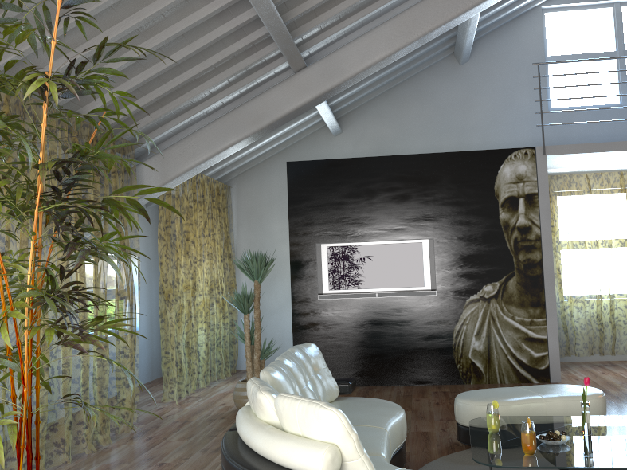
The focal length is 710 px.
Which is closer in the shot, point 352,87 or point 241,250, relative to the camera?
point 352,87

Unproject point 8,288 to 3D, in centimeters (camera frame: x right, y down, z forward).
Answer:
(-105, 18, 247)

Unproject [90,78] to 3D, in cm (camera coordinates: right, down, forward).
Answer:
(-84, -59, 267)

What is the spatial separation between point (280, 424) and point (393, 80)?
7.32 meters

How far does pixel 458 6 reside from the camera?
21.1 feet

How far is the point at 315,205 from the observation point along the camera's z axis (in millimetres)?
8173

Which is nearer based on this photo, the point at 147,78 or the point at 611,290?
the point at 147,78

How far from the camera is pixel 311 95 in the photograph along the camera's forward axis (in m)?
6.61

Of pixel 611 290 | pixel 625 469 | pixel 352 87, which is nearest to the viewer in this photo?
pixel 625 469

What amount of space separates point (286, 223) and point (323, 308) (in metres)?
2.13

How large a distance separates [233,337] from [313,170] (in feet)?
42.4

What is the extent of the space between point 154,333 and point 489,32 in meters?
6.08

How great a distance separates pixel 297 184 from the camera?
8.21 metres

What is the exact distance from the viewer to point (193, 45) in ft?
18.5

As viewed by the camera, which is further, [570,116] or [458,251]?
[570,116]

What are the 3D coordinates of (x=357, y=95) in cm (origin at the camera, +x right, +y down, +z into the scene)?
(58, -186, 933)

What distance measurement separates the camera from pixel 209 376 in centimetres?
1442

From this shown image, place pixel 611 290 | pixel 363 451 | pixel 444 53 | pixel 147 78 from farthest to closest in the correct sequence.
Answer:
1. pixel 611 290
2. pixel 444 53
3. pixel 147 78
4. pixel 363 451

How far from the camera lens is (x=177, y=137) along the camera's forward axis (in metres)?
7.42

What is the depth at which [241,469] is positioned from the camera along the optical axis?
9.51ft

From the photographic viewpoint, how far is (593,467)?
3364mm

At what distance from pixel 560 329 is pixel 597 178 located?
3.24 m

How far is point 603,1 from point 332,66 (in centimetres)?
500
